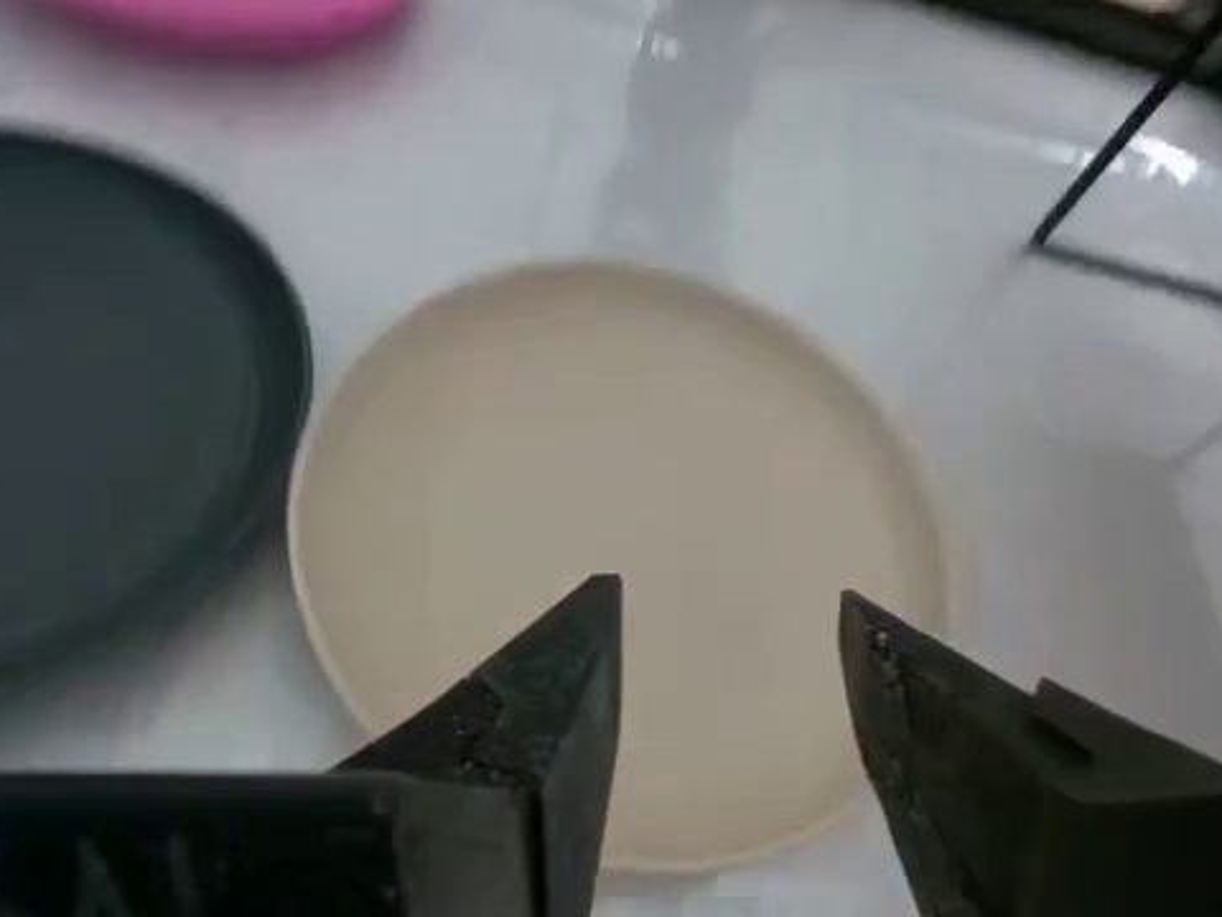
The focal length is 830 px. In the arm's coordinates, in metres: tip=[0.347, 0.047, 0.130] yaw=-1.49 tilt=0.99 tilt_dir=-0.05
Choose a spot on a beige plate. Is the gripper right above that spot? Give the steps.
Beige plate: pixel (589, 424)
Spot straight below the gripper: (580, 820)
Error right in the image ≈ -0.003 m
Error up in the image ≈ 0.127 m
Image right, in the arm's axes = (cos(yaw), sin(yaw)) = (cos(-1.49), sin(-1.49)) = (0.081, -0.997)
Image up, in the arm's axes = (-sin(yaw), cos(yaw)) = (0.997, 0.081)
Move = error right * image right + error up * image up = -0.003 * (0.081, -0.997) + 0.127 * (0.997, 0.081) = (0.126, 0.013) m
New position = tip + move = (0.347, 0.047) + (0.126, 0.013) = (0.473, 0.060) m
Length of the move = sqrt(0.126^2 + 0.013^2) = 0.127 m
Lined up (within 0.02 m)? 0.127 >= 0.02, so no
